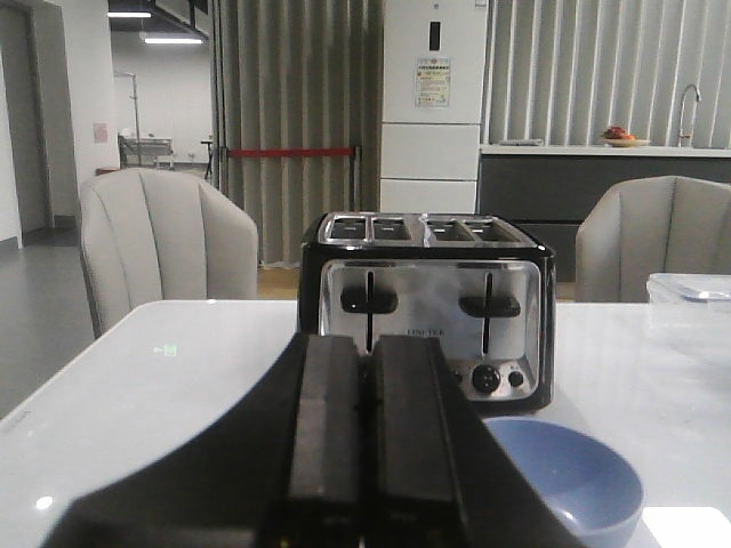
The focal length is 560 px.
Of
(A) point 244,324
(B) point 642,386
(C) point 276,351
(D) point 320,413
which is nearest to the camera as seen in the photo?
(D) point 320,413

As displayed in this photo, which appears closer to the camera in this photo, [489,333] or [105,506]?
[105,506]

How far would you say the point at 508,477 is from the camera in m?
0.076

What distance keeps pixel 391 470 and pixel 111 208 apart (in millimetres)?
1530

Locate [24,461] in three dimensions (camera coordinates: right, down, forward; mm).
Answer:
(-291, 181, 479)

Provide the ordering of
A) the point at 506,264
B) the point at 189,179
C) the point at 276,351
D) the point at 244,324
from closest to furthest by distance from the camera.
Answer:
the point at 506,264 → the point at 276,351 → the point at 244,324 → the point at 189,179

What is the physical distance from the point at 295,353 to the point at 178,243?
62.12 inches

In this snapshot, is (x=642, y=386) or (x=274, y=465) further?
(x=642, y=386)

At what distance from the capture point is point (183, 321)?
0.833m

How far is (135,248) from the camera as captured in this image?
150.9cm

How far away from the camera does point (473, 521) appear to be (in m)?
0.068

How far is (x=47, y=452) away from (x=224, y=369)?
212 millimetres

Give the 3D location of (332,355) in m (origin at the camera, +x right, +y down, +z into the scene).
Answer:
(-0.006, 0.021, 0.108)

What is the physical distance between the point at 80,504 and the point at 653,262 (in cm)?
183.9

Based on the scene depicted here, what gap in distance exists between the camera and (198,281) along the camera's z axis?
5.401ft

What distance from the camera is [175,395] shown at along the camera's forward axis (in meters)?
0.604

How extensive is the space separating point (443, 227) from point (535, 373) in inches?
7.92

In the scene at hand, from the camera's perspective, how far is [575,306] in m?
0.927

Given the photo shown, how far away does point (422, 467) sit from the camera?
77mm

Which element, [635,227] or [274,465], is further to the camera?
[635,227]

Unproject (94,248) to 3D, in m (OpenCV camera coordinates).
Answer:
(-0.672, -0.001, 1.393)

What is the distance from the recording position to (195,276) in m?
1.638

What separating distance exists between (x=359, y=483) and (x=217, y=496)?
1.9 centimetres
